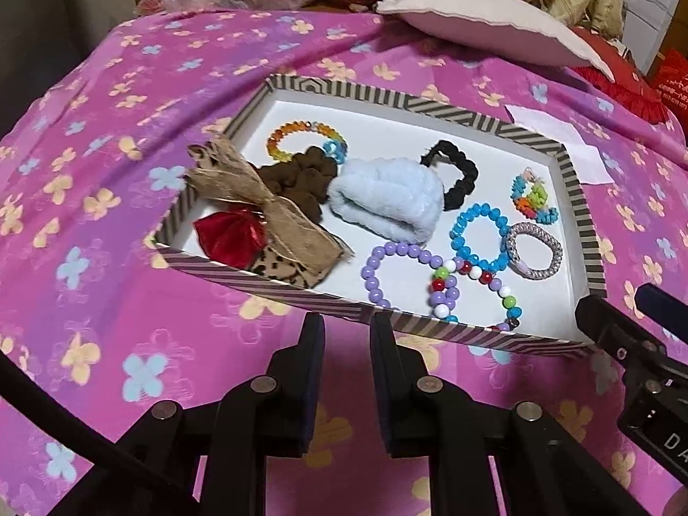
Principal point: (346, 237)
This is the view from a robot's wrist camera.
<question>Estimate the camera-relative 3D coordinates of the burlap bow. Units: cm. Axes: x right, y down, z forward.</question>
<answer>(-8.2, -4.1, 19.9)</answer>
